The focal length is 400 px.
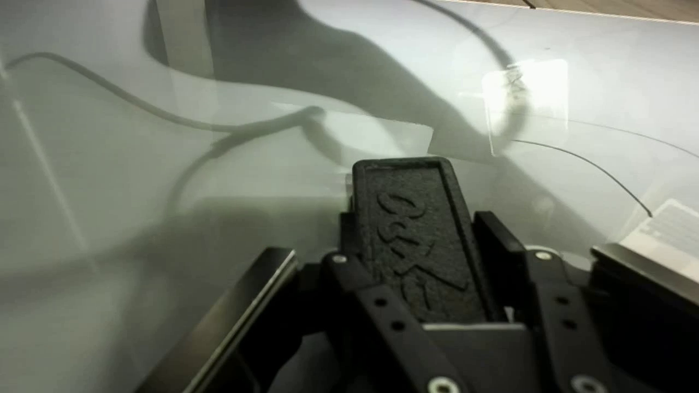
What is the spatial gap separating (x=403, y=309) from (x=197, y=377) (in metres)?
0.045

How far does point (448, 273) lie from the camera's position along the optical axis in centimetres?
14.0

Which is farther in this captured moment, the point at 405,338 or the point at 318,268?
the point at 318,268

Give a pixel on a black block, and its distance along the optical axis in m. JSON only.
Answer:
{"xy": [412, 207], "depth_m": 0.165}

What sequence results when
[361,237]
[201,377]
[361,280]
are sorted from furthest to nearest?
[361,237] > [361,280] > [201,377]

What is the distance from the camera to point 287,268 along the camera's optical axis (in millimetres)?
115

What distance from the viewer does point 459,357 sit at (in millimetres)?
87

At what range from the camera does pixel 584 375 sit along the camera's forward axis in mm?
71

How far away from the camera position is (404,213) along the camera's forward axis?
0.533 feet

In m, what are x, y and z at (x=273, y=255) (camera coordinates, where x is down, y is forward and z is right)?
(0.018, 0.120, -0.023)

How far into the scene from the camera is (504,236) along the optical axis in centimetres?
14.3

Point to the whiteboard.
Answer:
(256, 169)

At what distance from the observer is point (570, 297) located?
0.098 meters

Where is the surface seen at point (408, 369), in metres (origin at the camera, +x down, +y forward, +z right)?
(0.031, 0.072, 0.011)

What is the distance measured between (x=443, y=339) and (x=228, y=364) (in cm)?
4.7

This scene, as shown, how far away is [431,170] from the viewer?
0.599 ft

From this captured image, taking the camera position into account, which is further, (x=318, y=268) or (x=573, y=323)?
(x=318, y=268)

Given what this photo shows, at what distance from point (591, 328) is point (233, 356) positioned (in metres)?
0.077

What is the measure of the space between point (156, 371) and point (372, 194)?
4.29 inches
